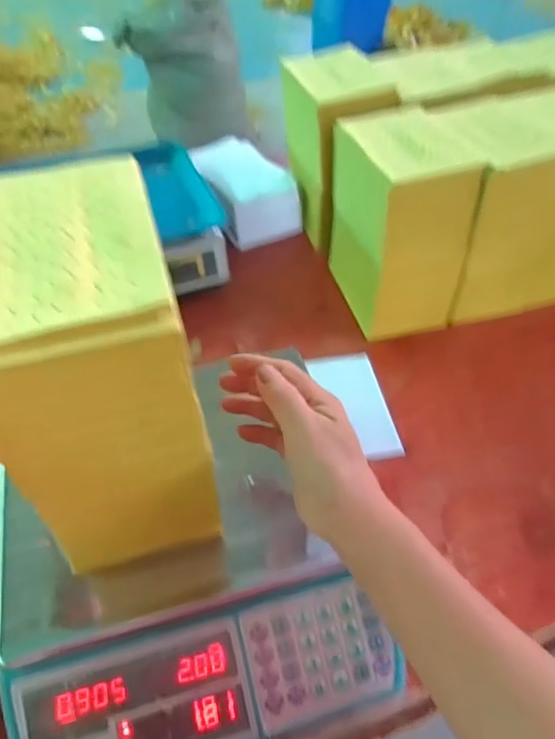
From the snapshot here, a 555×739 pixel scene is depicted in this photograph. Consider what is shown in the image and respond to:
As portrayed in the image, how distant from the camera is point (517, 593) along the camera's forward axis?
20.05 inches

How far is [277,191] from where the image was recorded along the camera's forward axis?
0.834 m

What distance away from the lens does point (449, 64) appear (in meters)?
0.778

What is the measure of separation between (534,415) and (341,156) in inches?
15.42

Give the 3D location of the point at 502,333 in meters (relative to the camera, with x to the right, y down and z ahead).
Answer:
(0.292, -0.047, 0.694)

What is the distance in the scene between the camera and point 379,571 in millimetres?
334

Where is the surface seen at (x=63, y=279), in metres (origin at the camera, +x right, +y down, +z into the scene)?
(-0.116, -0.049, 0.291)

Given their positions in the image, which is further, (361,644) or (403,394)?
(403,394)

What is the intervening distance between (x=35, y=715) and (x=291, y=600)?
0.650 feet

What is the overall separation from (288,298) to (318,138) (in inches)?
8.70

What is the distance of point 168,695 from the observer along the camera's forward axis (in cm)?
39.7

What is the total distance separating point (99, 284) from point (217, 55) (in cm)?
229.3

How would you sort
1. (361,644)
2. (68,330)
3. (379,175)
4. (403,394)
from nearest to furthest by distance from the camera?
(68,330), (361,644), (379,175), (403,394)

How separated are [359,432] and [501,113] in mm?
433

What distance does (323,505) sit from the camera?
34.3 cm

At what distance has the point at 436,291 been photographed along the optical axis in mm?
704

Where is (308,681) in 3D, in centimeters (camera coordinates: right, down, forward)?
(2.4, 24.2, 41.6)

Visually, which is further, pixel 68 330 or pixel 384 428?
pixel 384 428

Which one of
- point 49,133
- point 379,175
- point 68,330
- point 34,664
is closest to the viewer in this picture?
point 68,330

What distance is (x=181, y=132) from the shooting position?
240.4 centimetres

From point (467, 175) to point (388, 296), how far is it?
0.171 meters

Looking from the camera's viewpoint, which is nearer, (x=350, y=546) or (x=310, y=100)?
(x=350, y=546)

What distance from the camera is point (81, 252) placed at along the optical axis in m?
0.305
